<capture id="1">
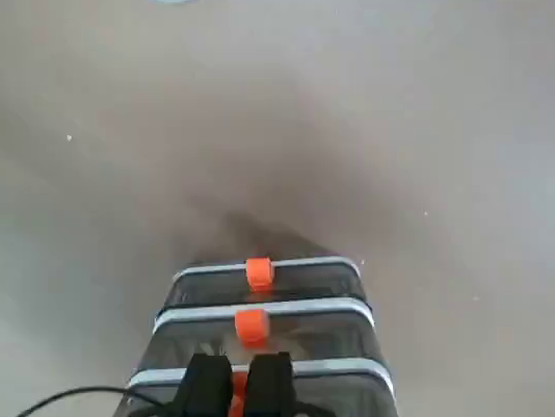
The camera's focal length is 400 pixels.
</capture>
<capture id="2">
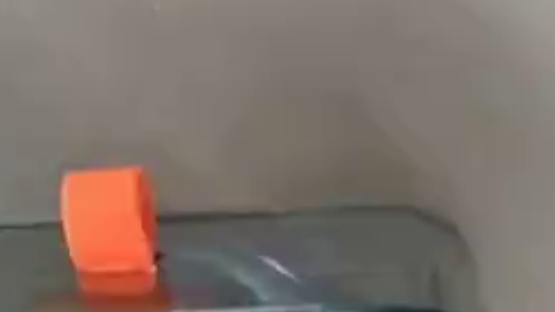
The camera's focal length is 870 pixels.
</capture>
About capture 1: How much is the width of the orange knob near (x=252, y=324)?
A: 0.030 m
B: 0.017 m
B: 0.017 m
